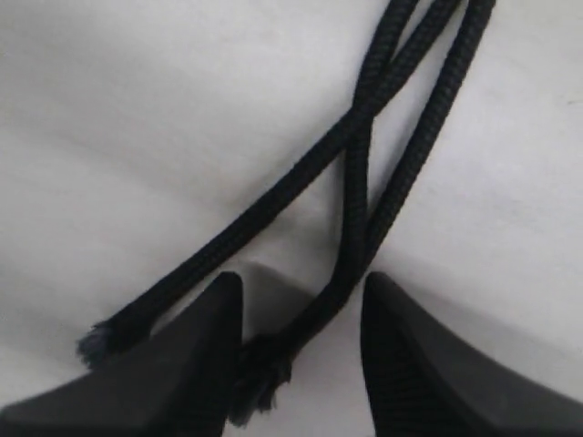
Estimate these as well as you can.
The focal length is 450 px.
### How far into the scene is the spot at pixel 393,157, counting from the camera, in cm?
around 13.6 centimetres

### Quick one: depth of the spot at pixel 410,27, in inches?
around 5.1 inches

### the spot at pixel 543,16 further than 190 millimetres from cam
no

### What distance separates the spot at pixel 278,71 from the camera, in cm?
around 13.3 centimetres

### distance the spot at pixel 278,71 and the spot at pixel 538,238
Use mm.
around 93 millimetres

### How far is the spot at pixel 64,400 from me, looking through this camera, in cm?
around 5.8 centimetres

